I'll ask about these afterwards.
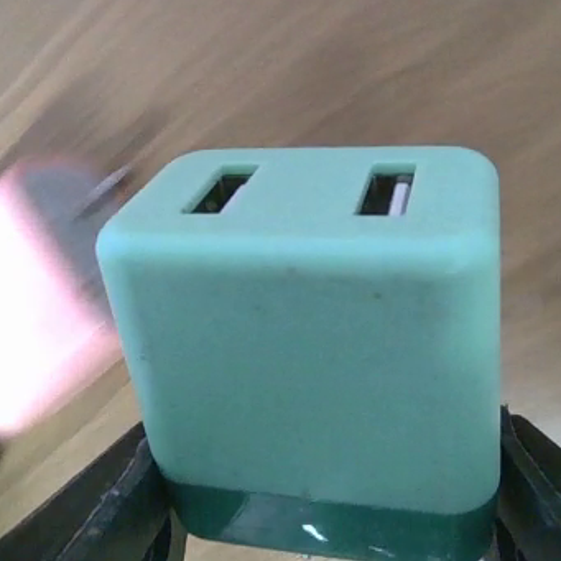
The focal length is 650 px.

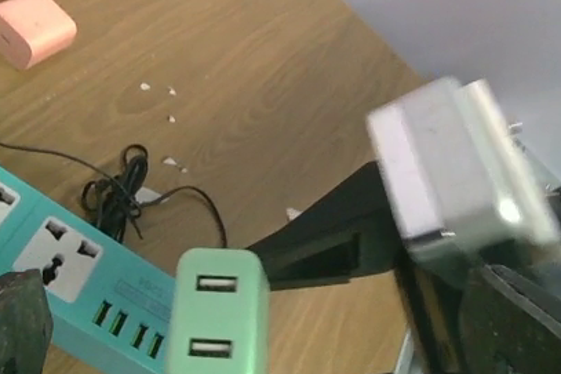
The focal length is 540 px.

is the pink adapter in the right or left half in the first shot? left
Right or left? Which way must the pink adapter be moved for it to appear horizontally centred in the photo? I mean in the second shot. right
